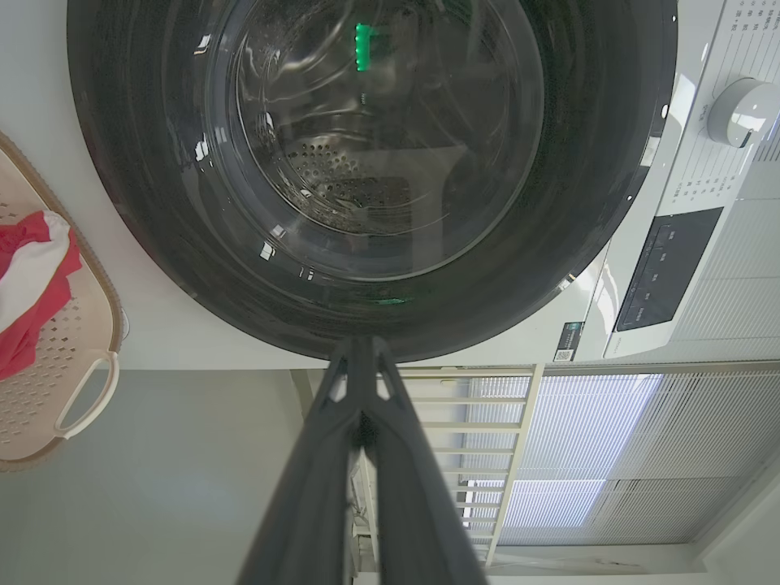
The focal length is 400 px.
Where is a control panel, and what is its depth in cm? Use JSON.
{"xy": [660, 268], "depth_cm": 46.4}
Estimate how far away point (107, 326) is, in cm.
48.6
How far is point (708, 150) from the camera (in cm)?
38.5
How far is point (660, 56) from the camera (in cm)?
28.2
